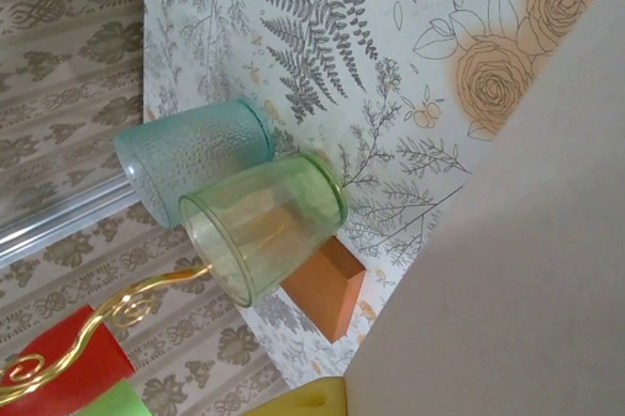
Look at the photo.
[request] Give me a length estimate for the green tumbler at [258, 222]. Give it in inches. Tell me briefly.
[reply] The length of the green tumbler at [258, 222] is about 4.3 inches.
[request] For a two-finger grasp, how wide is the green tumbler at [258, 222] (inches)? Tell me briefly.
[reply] A gripper closing on the green tumbler at [258, 222] needs an opening of about 2.7 inches.
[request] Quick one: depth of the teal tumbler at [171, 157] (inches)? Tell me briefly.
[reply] The range from the camera to the teal tumbler at [171, 157] is 12.6 inches.
